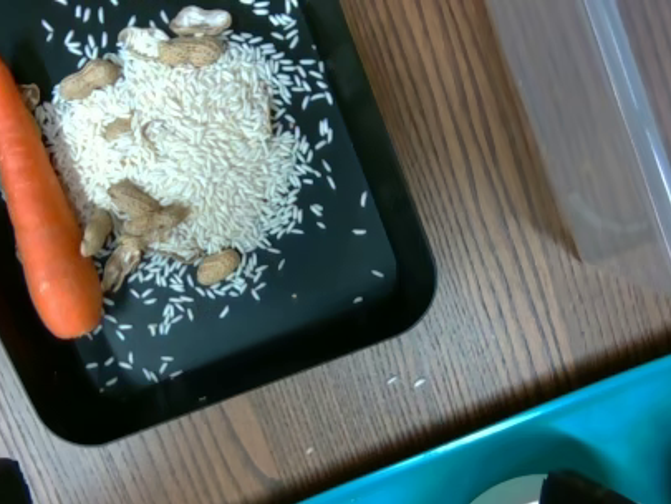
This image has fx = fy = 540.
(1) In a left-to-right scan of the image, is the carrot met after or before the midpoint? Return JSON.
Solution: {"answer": "before"}
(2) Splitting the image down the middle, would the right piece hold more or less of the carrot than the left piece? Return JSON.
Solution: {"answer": "less"}
